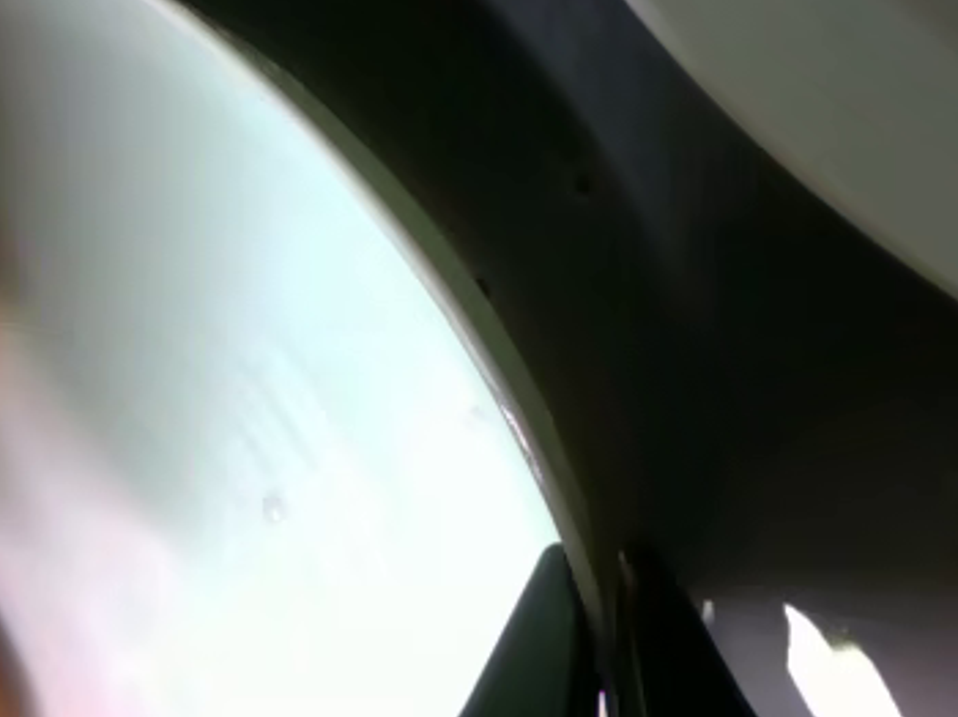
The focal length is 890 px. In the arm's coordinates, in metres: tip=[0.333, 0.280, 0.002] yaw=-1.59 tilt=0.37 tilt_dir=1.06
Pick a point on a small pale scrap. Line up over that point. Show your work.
Small pale scrap: pixel (833, 674)
Where the gripper would land: (604, 568)
Offset right in the image ≈ 0.026 m
Offset up in the image ≈ -0.007 m
Image right, in the arm's axes = (cos(yaw), sin(yaw)) = (cos(-1.59), sin(-1.59)) = (-0.019, -1.000)
Image up, in the arm's axes = (-sin(yaw), cos(yaw)) = (1.000, -0.019)
Move = offset right · image right + offset up · image up = 0.026 · (-0.019, -1.000) + (-0.007) · (1.000, -0.019) = (-0.007, -0.026) m
Goal = tip + move = (0.333, 0.280) + (-0.007, -0.026) = (0.326, 0.254) m
Length of the move = √((-0.007)² + (-0.026)²) = 0.027 m
Lined up already (within 0.02 m)? 0.027 ≥ 0.02, so no
